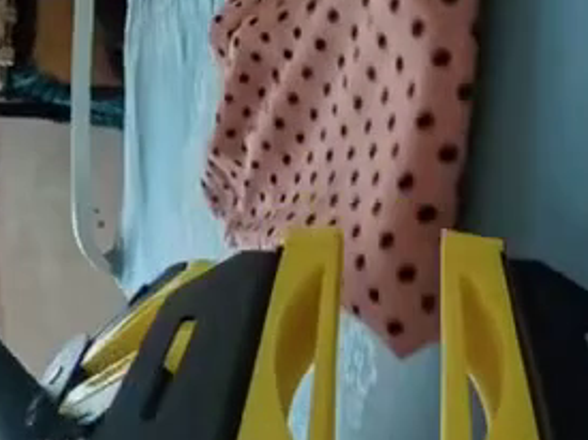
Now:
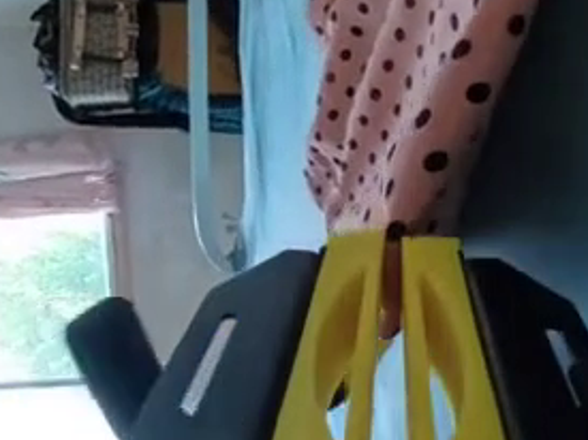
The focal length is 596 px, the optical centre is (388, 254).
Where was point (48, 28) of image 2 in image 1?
out of view
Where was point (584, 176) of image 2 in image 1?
[466, 214]
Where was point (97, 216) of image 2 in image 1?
out of view
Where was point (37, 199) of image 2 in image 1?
out of view
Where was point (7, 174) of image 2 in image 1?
out of view
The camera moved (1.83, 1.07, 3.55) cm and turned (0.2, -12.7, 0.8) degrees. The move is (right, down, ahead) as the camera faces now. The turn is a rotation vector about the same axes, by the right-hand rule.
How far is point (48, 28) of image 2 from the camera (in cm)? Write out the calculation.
Match in image 1: out of view, so can't triangulate
Depth by eye ≈ 239.5 cm
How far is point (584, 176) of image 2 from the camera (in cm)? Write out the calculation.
Match in image 1: (466, 214)
Lens distortion: too large to triangulate
Depth by eye ≈ 20.5 cm
